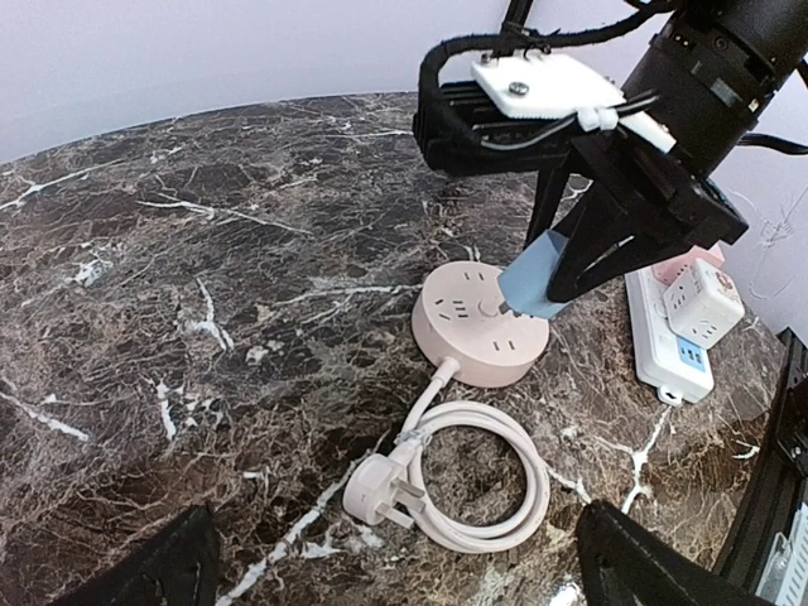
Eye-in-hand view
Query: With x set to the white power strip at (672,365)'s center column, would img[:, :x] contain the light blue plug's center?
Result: Yes
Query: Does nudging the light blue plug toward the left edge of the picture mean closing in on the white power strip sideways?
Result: No
